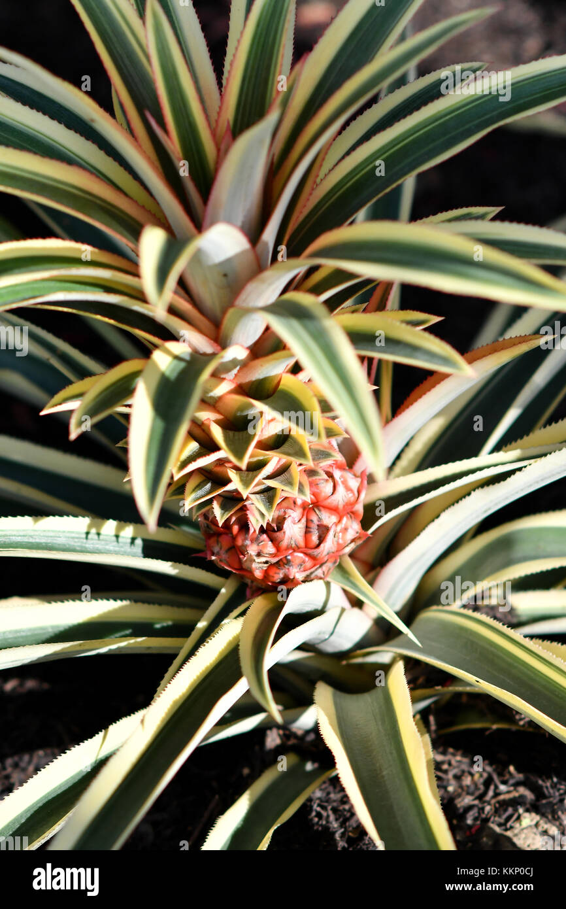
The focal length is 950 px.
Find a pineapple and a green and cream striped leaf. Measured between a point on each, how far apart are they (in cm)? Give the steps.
Pineapple: pixel (291, 529), depth ≈ 53.7 cm
Green and cream striped leaf: pixel (178, 730), depth ≈ 50.6 cm
Offset across the image ≈ 12.0 cm
Depth offset = 53.7 - 50.6 = 3.1 cm
Total distance = √(offset across the image² + depth offset²) = √(12.0² + 3.1²) = 12.4 cm
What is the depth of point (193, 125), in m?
0.47
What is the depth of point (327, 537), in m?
0.54
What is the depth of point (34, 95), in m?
0.50
